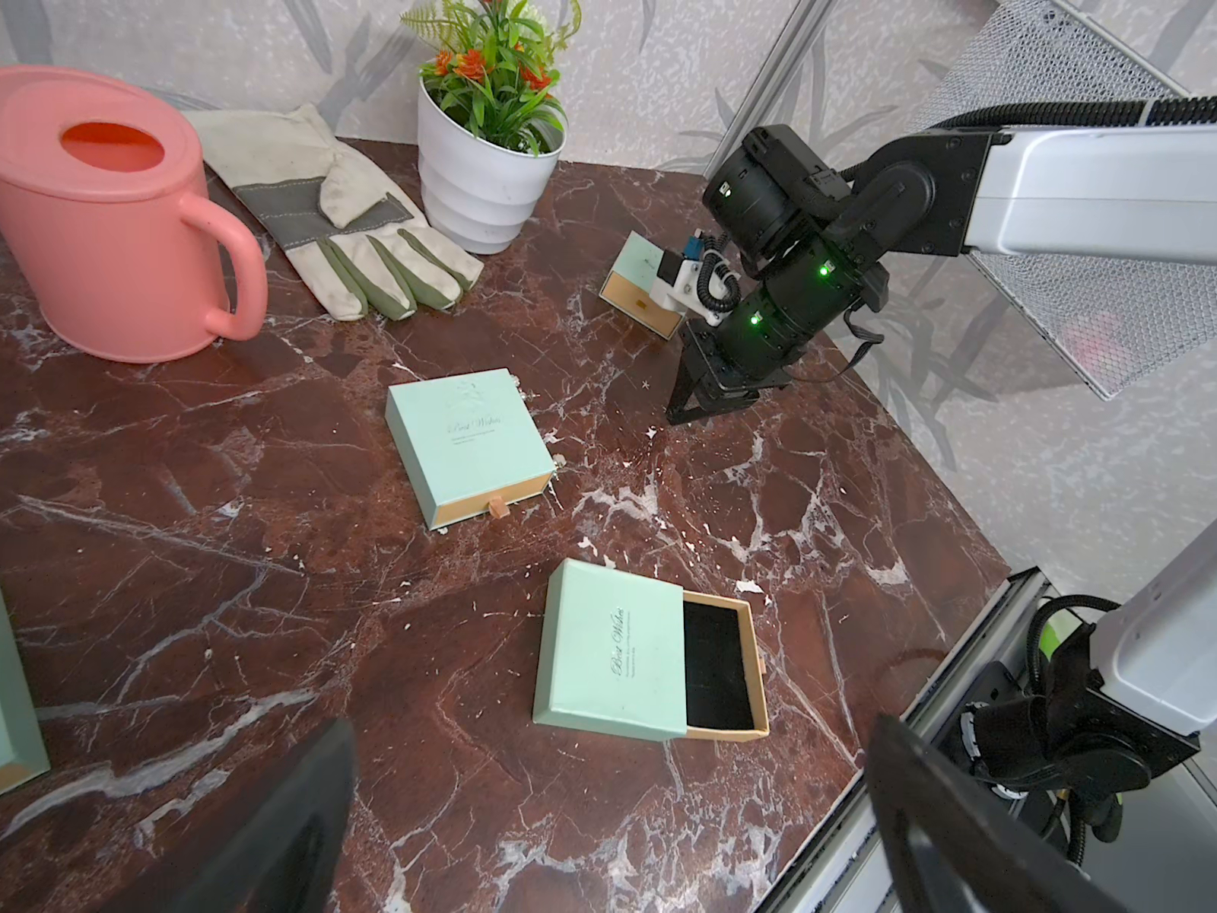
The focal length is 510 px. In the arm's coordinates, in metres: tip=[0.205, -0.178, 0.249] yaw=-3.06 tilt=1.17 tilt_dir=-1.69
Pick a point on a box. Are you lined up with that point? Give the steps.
Box: at (649, 654)
Where the gripper would land, going straight down: (417, 831)
Error right in the image ~ 0.123 m
Error up in the image ~ 0.090 m
Image right, in the arm's axes = (cos(yaw), sin(yaw)) = (cos(-3.06), sin(-3.06)) = (-0.997, -0.082)
Image up, in the arm's axes = (-sin(yaw), cos(yaw)) = (0.082, -0.997)
Move = error right * image right + error up * image up = 0.123 * (-0.997, -0.082) + 0.090 * (0.082, -0.997) = (-0.115, -0.100) m
Target = tip + move = (0.205, -0.178) + (-0.115, -0.100) = (0.090, -0.278) m
Length of the move = sqrt((-0.115)**2 + (-0.100)**2) = 0.152 m
Lined up (within 0.02 m)? 0.152 >= 0.02, so no
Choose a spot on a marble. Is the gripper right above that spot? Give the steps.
Marble: at (183, 511)
Where the gripper would land, going straight down: (417, 831)
Error right in the image ~ -0.163 m
Error up in the image ~ 0.140 m
Image right, in the arm's axes = (cos(yaw), sin(yaw)) = (cos(-3.06), sin(-3.06)) = (-0.997, -0.082)
Image up, in the arm's axes = (-sin(yaw), cos(yaw)) = (0.082, -0.997)
Move = error right * image right + error up * image up = -0.163 * (-0.997, -0.082) + 0.140 * (0.082, -0.997) = (0.174, -0.126) m
Target = tip + move = (0.205, -0.178) + (0.174, -0.126) = (0.379, -0.304) m
Length of the move = sqrt(0.174**2 + (-0.126)**2) = 0.215 m
Lined up (within 0.02 m)? 0.215 >= 0.02, so no
